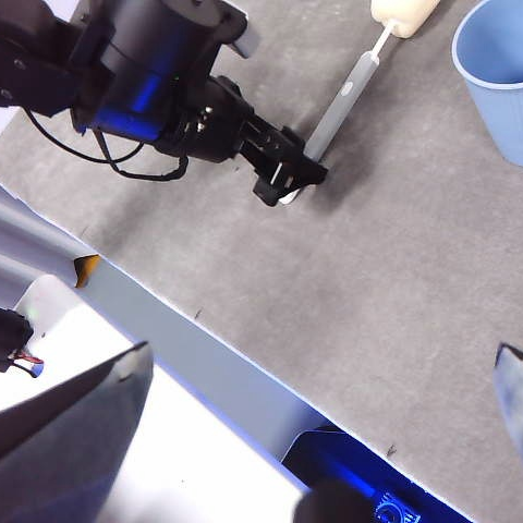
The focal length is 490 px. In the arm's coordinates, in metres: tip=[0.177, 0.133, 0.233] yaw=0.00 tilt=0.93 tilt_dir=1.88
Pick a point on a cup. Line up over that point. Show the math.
Cup: at (522, 53)
Going straight down, the gripper lands at: (457, 458)
Error right in the image ≈ 0.088 m
Error up in the image ≈ 0.249 m
Image right, in the arm's axes = (cos(yaw), sin(yaw)) = (cos(0.00), sin(0.00)) = (1.000, 0.000)
Image up, in the arm's axes = (-sin(yaw), cos(yaw)) = (0.000, 1.000)
Move = error right × image right + error up × image up = 0.088 × (1.000, 0.000) + 0.249 × (0.000, 1.000) = (0.088, 0.249) m
New position = tip + move = (0.177, 0.133) + (0.088, 0.249) = (0.265, 0.382) m
Distance to move = √(0.088² + 0.249²) = 0.264 m
Lined up to begin with (within 0.02 m)? 0.264 ≥ 0.02, so no
